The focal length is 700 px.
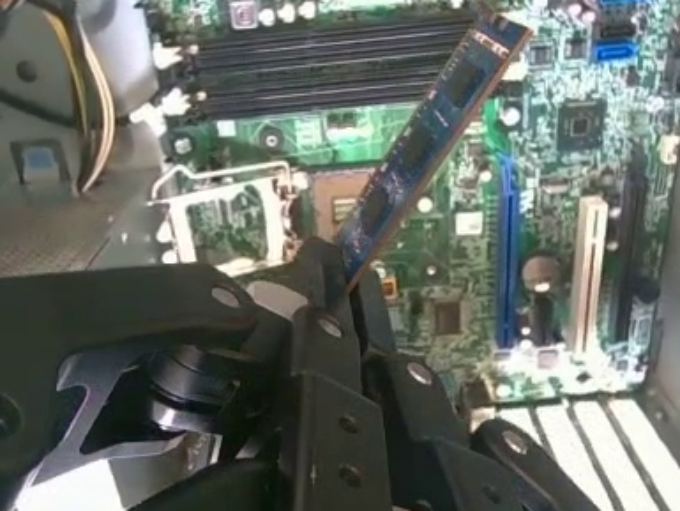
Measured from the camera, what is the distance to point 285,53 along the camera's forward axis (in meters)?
0.318

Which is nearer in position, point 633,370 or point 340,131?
point 340,131

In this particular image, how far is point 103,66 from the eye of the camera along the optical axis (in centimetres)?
33.3

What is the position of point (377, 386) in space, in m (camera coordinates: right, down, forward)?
(0.006, 0.022, 0.118)

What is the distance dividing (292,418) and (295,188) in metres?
0.261

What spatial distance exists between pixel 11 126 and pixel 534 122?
0.255 metres

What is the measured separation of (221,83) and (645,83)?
0.636ft

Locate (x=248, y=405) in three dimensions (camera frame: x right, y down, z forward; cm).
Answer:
(-1.5, 2.4, 10.9)

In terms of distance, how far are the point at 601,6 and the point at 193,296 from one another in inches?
10.74

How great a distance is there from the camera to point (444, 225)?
358 millimetres

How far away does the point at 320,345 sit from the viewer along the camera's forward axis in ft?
0.374

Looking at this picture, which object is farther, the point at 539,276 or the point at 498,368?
the point at 498,368

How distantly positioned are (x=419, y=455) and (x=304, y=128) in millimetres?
257

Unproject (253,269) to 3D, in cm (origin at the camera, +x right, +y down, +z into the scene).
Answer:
(-4.4, 0.7, 35.4)

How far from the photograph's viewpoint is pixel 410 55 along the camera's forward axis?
31.9cm

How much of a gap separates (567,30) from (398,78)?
0.254ft

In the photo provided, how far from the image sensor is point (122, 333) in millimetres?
90

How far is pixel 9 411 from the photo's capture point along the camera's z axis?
0.070 metres

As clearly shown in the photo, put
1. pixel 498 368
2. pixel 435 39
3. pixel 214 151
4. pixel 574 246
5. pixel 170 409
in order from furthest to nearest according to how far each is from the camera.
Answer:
pixel 498 368 → pixel 574 246 → pixel 214 151 → pixel 435 39 → pixel 170 409

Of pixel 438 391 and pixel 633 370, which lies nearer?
pixel 438 391

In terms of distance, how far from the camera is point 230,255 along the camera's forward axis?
35.9 cm

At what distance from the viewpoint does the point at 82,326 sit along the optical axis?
87 mm

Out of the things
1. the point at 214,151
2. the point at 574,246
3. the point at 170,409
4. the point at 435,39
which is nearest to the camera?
the point at 170,409
